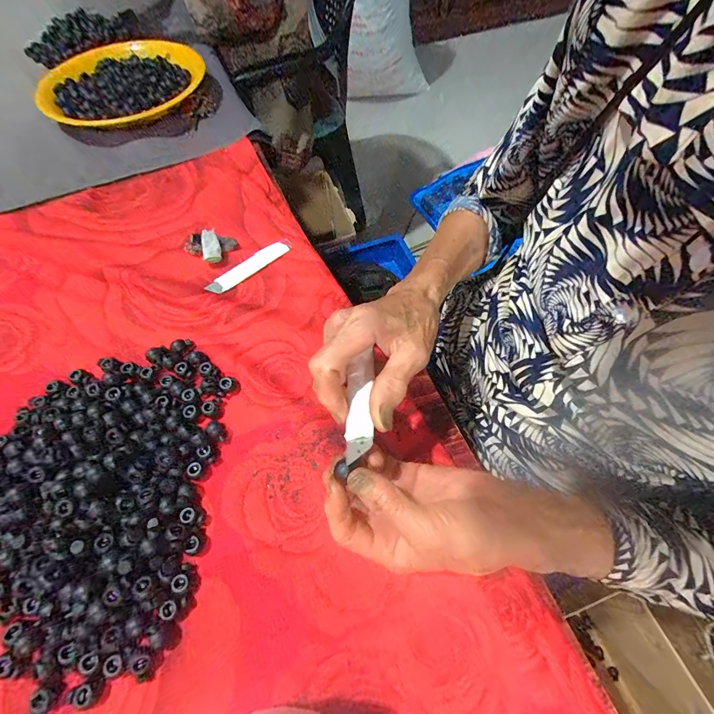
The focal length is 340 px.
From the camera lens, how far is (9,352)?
1.115 feet

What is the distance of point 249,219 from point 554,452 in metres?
0.414

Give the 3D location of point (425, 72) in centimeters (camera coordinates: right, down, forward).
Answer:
(27.7, -114.7, 139.1)

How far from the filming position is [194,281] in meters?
0.379

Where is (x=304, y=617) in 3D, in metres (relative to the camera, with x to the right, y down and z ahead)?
(-0.038, 0.189, 0.250)

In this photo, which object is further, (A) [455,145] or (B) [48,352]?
(A) [455,145]

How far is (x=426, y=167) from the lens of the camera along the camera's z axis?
1.666 meters

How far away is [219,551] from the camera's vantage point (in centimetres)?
27.0

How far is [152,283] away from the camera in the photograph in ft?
1.217

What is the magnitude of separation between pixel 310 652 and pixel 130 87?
711 millimetres

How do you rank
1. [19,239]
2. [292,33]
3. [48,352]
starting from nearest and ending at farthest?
1. [48,352]
2. [19,239]
3. [292,33]

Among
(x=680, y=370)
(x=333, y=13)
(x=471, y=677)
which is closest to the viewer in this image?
(x=680, y=370)

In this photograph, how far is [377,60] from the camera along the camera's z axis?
120.3 centimetres

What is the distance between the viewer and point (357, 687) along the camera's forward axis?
23.2 centimetres

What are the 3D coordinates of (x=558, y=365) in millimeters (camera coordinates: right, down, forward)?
(171, 7, 292)

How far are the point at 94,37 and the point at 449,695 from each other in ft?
3.131

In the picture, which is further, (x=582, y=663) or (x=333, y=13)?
(x=333, y=13)

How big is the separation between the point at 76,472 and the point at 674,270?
0.415m

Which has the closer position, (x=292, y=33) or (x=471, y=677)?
(x=471, y=677)

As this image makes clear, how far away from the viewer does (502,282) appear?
357 millimetres

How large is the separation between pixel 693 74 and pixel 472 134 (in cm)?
188.8

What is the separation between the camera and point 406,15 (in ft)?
3.758

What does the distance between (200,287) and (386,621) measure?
352 millimetres
